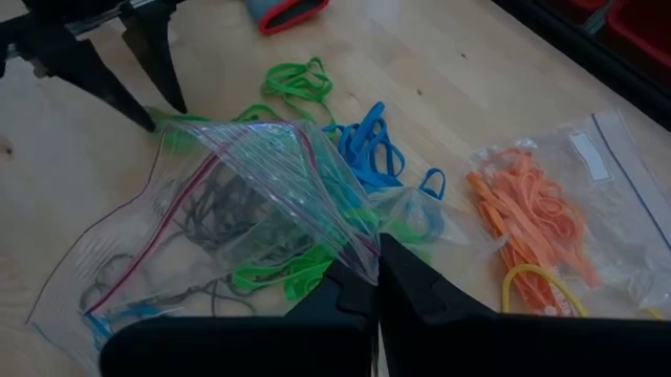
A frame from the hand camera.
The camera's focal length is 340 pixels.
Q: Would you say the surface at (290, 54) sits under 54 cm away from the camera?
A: Yes.
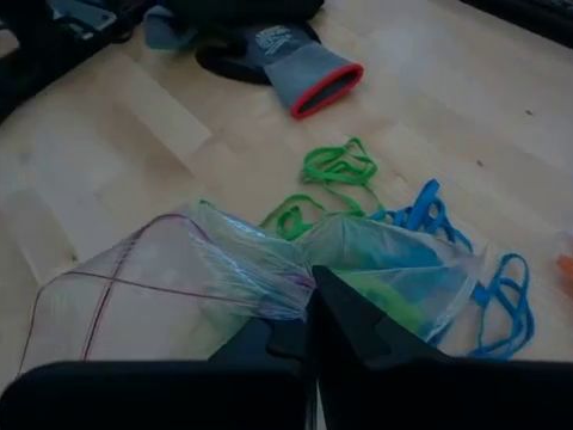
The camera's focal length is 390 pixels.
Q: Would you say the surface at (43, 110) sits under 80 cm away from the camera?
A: Yes.
